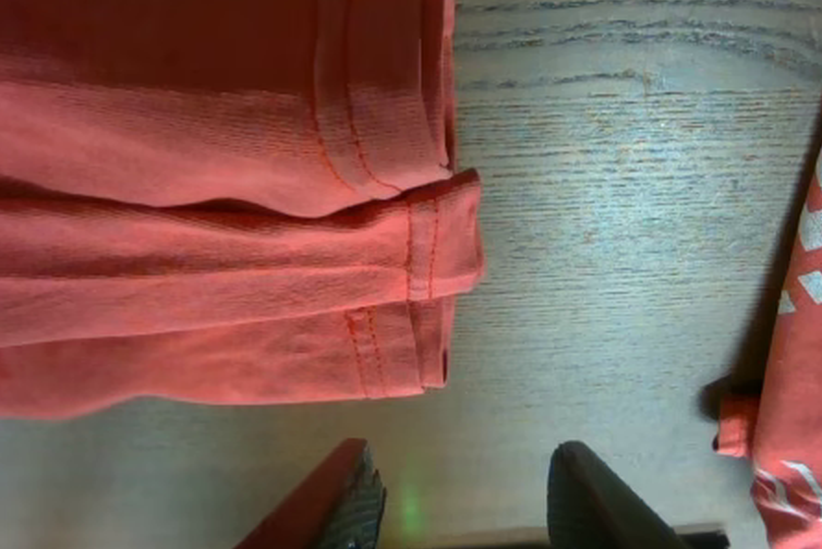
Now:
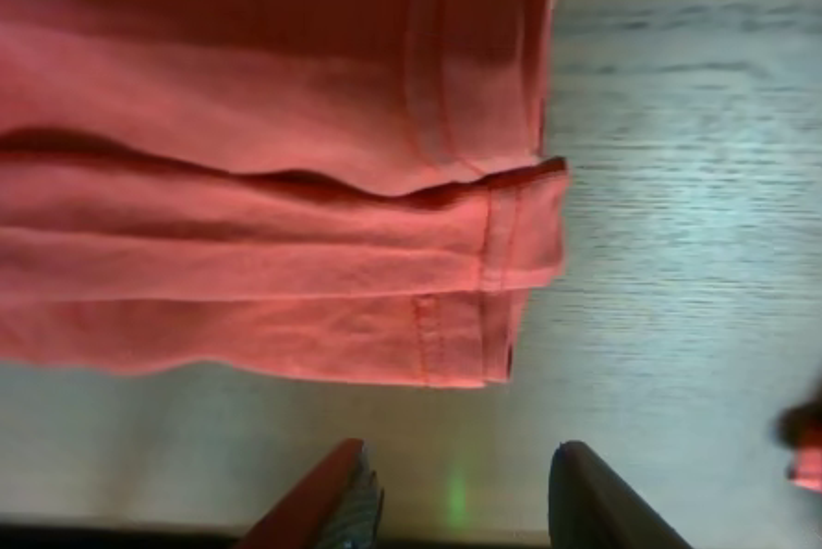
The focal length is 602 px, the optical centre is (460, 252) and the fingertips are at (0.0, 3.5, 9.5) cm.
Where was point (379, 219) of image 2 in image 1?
[305, 240]
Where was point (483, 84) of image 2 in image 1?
[389, 106]
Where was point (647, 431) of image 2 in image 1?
[581, 420]
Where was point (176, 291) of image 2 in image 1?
[104, 328]
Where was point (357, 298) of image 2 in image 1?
[291, 319]
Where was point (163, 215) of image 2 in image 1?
[86, 253]
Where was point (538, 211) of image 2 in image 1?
[456, 221]
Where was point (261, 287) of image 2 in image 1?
[193, 317]
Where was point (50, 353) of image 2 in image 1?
out of view
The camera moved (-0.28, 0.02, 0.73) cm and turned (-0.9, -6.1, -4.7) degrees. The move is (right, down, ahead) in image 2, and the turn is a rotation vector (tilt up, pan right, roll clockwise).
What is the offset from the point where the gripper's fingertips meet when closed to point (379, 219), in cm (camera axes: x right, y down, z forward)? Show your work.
Match in image 1: (305, 240)
Lens distortion: small
Without the rotation = (305, 240) rotated by (0.9, 6.1, 4.7) degrees = (373, 221)
Shift in x = 373 - 379 = -6 px, too small to triangulate
Depth by eye: about 14.4 cm
Right of the camera = (x - centre x) * depth / focal length = (379 - 460) * 14.4 / 602 = -1.9 cm
Down from the camera = (y - centre y) * depth / focal length = (219 - 252) * 14.4 / 602 = -0.8 cm
From the fingertips = (right, down, depth) - fingertips = (-1.9, -0.8, 14.4) - (0.0, 3.5, 9.5) = (-1.9, -4.3, 4.9) cm
Between the fingers? no
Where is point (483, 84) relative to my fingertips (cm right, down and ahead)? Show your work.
Match in image 1: (389, 106)
Lens distortion: small
Without the rotation = (389, 106) rotated by (0.9, 6.1, 4.7) degrees = (466, 94)
Shift in x = 466 - 483 = -17 px
Pixels from centre = 466 - 460 = 6 px
Depth = (focal length * move right - pixels from centre * move ahead) / shift = (602 * (-0.28) - 6 * 0.73) / (-17) = (-168.56 - 4.38) / (-17) = -172.94 / (-17) = 10.2 cm
Right of the camera = (x - centre x) * depth / focal length = (483 - 460) * 10.2 / 602 = 0.4 cm
Down from the camera = (y - centre y) * depth / focal length = (84 - 252) * 10.2 / 602 = -2.8 cm
From the fingertips = (right, down, depth) - fingertips = (0.4, -2.8, 10.2) - (0.0, 3.5, 9.5) = (0.4, -6.3, 0.7) cm
Between the fingers? no
